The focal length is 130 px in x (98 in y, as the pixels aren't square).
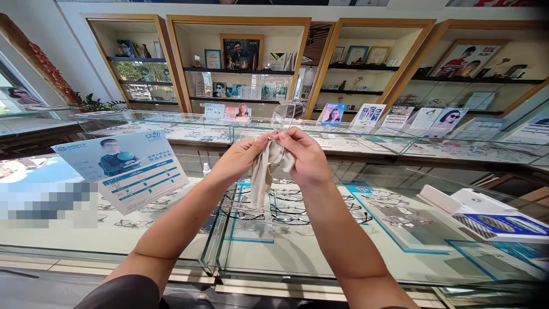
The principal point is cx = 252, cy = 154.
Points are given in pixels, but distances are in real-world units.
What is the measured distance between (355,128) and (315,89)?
0.926 metres

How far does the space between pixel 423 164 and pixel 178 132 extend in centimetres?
318.1

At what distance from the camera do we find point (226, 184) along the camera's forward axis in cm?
23.3

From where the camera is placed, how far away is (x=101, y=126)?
221.4 cm

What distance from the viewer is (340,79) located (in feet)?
6.734

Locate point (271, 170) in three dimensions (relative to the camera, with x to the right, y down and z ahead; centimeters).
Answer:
(3.4, 3.9, 24.4)

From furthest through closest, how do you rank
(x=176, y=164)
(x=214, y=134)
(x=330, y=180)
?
(x=214, y=134) > (x=176, y=164) > (x=330, y=180)

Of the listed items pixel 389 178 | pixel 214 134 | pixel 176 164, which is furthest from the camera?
pixel 389 178

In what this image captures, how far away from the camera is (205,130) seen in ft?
5.988

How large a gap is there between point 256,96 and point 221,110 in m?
0.900

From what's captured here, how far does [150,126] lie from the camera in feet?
6.815

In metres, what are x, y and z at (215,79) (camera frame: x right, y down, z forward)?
(-0.602, -1.626, 2.183)

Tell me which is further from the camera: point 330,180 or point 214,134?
point 214,134

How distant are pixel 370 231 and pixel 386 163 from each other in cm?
153.4

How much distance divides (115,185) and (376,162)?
7.288 feet

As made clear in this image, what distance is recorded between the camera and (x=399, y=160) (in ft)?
5.288

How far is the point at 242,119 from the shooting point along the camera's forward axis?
1.613 metres

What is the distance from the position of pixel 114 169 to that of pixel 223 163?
0.344 m

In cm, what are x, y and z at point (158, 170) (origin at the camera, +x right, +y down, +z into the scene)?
(-31.1, 7.2, 44.0)

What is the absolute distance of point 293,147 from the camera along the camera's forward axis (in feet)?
0.635

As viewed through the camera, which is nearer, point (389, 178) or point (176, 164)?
point (176, 164)

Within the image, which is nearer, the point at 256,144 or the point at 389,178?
the point at 256,144

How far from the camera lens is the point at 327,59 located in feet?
5.317
